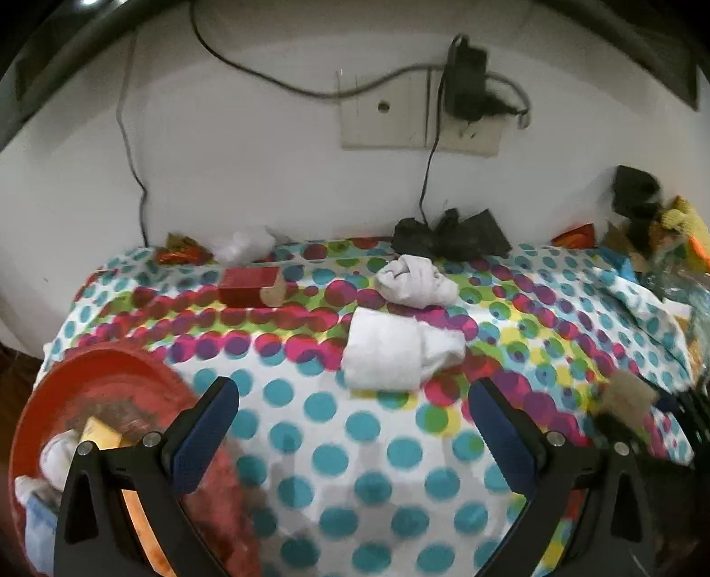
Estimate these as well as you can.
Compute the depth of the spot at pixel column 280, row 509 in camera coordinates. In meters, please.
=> 0.132 m
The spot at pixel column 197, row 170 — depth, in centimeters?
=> 25.9 cm
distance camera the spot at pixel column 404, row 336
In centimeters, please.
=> 17.8 cm
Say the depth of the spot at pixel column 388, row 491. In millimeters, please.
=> 142 mm
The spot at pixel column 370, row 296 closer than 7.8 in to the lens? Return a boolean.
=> false
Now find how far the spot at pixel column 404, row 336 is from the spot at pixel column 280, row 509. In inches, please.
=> 5.6 in
